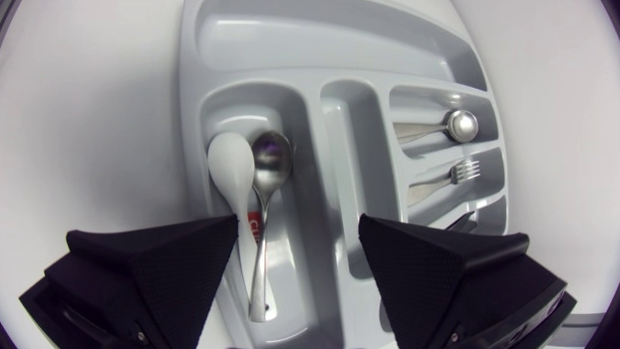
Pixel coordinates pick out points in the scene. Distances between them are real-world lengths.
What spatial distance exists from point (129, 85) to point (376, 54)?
0.223 metres

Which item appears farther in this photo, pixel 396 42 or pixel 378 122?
pixel 396 42

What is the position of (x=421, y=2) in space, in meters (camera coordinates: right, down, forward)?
(0.204, -0.301, 0.280)

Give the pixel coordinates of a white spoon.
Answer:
(231, 168)

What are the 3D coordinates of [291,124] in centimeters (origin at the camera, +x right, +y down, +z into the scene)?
(-1.1, -3.0, 13.4)

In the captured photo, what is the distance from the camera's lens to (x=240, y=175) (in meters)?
0.125

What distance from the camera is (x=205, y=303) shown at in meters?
0.075

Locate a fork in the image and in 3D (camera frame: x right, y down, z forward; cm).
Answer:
(460,172), at (19.2, -0.1, 24.4)

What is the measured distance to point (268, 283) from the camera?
5.52 inches

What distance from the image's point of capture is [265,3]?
5.17 inches

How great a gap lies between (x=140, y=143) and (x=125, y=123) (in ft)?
0.062

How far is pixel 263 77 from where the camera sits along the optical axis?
0.368 feet

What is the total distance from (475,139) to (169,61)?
351 millimetres

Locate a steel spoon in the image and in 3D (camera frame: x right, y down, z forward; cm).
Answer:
(268,164), at (-2.5, -0.6, 13.4)

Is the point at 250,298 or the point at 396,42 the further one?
the point at 396,42

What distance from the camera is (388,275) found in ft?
0.263

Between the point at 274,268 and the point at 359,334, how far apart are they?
0.077 metres

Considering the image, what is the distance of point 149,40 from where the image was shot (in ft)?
0.371

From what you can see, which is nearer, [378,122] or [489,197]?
[378,122]

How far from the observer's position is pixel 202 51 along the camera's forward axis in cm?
13.0
